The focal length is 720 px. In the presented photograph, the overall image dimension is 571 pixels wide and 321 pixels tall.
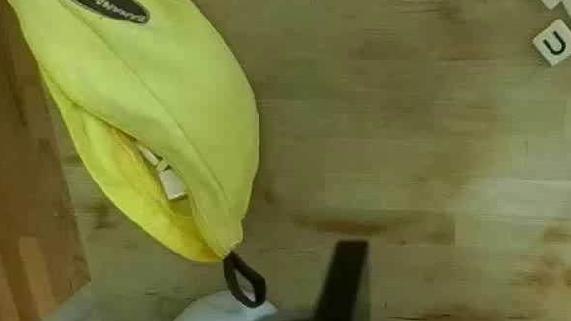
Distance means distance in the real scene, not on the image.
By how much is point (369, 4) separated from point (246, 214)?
16.0 cm

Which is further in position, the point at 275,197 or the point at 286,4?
the point at 275,197

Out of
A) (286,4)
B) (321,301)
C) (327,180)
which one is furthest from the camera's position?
(327,180)

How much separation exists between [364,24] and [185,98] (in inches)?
4.11

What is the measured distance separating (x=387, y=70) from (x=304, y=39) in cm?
5.1

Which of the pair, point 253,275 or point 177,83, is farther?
point 253,275

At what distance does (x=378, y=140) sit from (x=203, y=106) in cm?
10.2

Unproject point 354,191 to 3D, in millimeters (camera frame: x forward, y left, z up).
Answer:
(441, -43, -19)

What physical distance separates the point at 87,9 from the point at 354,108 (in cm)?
14.8

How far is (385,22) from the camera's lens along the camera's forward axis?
39.7 centimetres

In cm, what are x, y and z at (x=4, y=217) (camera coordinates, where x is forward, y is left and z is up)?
(176.3, 61.9, -13.1)

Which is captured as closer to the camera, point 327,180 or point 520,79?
point 520,79

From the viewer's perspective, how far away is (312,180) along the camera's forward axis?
44.8cm

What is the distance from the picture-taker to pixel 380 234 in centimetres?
44.5

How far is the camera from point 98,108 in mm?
373

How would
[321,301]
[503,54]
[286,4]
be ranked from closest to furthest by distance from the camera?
[321,301]
[503,54]
[286,4]

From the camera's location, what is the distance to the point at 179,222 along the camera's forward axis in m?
0.425

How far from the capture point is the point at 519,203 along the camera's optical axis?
40.5 cm

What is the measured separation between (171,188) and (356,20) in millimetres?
144

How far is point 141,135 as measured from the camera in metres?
0.377

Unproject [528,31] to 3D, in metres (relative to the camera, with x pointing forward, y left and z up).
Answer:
(0.369, -0.129, 0.070)

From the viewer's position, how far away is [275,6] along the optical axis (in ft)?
1.368

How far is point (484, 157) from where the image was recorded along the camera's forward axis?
15.86 inches
